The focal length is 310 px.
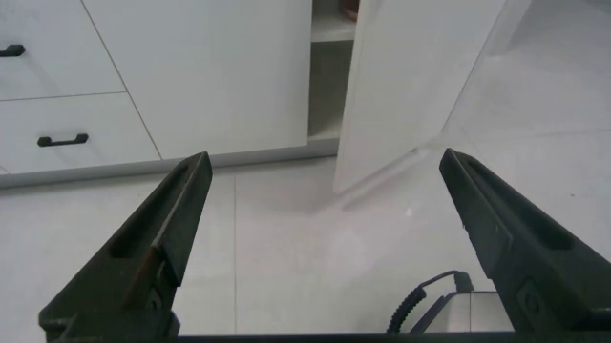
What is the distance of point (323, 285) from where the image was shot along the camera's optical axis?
0.725 m

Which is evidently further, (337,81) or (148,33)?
(337,81)

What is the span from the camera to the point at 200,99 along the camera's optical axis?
0.690 metres

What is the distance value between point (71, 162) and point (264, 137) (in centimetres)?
48.8

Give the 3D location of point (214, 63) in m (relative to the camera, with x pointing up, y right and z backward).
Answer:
(0.228, -0.183, -0.628)

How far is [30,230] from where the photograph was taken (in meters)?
0.803

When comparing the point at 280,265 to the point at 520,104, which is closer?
the point at 280,265

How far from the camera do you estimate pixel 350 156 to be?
0.734m

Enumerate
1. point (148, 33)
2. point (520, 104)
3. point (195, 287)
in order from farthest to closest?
1. point (520, 104)
2. point (195, 287)
3. point (148, 33)

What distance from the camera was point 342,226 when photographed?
0.827 meters

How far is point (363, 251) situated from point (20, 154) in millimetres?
859

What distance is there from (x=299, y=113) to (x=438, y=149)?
51.6 cm

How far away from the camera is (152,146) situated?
2.543ft

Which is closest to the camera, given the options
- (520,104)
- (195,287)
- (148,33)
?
(148,33)

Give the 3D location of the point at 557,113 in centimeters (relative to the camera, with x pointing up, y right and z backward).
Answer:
(23.3, 94.6, -115.6)

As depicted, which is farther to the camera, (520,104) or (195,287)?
(520,104)

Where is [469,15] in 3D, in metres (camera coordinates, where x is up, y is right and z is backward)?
(0.321, 0.329, -0.617)

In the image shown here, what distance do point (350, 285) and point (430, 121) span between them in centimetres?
47.9

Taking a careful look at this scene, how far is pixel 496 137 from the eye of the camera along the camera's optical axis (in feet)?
3.493

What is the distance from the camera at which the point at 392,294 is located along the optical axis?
0.716 meters

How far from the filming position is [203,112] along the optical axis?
72.0cm

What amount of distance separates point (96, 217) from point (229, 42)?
0.599 metres

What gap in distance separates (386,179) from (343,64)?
442 millimetres
